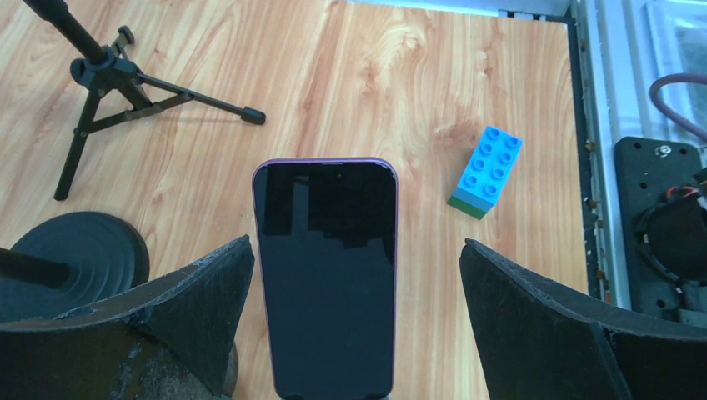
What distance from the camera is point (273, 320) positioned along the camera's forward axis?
0.643 ft

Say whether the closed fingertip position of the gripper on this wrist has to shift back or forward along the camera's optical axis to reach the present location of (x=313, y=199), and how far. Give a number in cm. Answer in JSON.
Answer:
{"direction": "forward", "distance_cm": 2.7}

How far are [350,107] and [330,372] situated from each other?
0.779 ft

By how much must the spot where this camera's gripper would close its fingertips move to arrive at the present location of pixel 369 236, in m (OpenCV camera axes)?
(0.006, -0.001, 0.033)

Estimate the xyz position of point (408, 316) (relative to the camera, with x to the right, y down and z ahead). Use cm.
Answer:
(3.8, 8.8, 27.9)

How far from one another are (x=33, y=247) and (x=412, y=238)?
0.991ft

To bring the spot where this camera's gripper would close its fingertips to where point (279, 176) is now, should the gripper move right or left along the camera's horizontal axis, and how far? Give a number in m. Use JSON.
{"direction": "left", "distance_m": 0.037}

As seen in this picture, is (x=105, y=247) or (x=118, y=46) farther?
(x=118, y=46)

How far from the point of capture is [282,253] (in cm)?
18.4

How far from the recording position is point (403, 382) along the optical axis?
0.861ft

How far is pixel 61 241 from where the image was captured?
0.927 feet

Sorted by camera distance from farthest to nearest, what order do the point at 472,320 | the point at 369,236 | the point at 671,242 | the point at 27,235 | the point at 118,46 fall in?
1. the point at 118,46
2. the point at 27,235
3. the point at 671,242
4. the point at 369,236
5. the point at 472,320

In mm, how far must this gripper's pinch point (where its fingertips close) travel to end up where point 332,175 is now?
41

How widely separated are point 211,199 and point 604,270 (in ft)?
1.114

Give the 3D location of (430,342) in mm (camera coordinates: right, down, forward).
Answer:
(53, 105, 272)

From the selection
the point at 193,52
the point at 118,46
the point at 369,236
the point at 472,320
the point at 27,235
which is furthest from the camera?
the point at 193,52

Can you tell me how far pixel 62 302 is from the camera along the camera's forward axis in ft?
0.872

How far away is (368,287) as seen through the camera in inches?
7.51

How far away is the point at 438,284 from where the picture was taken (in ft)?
0.944

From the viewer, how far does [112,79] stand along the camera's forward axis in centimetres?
28.3

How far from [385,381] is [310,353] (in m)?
0.048

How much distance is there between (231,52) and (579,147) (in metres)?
0.364

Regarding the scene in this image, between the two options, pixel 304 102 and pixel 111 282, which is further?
pixel 304 102

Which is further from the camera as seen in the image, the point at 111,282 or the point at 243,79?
the point at 243,79

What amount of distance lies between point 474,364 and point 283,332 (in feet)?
0.503

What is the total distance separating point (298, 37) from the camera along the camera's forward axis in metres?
0.382

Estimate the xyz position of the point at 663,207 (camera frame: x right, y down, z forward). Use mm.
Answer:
(236, 3, 277)
